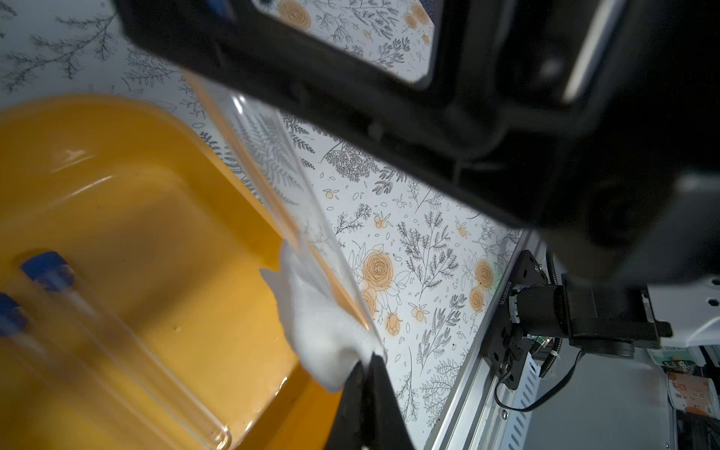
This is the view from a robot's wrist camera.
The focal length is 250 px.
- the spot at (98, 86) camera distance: 19.3 centimeters
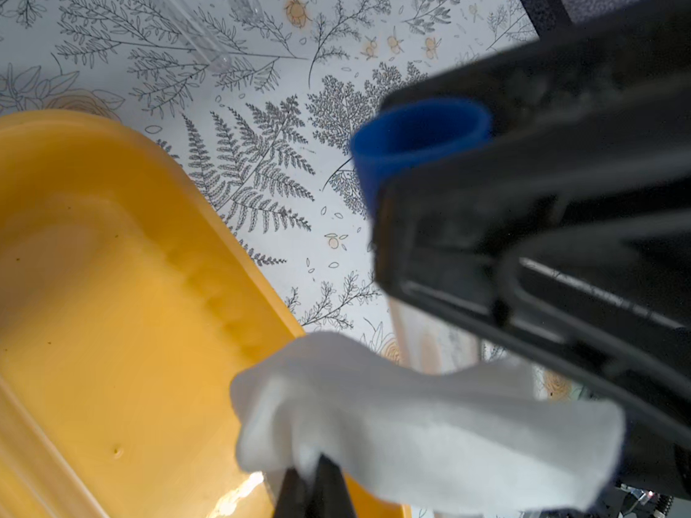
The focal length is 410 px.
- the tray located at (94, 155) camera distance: 16.0 centimeters
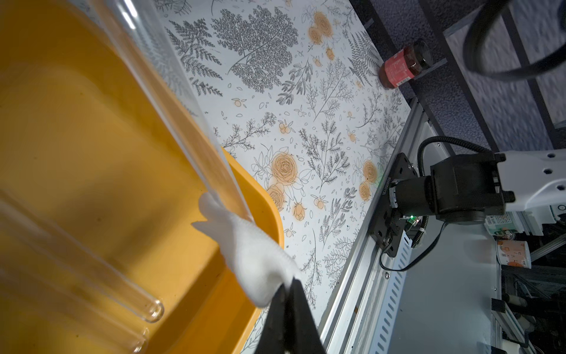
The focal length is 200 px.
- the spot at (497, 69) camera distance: 41.9 centimeters
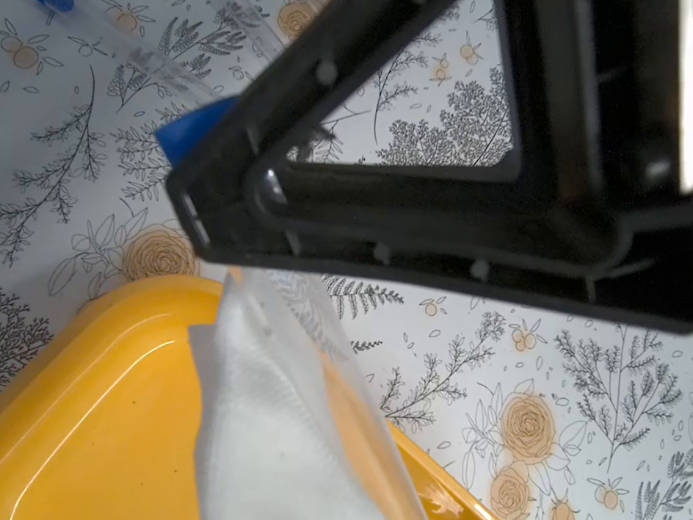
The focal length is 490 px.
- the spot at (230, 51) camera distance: 31.7 centimeters
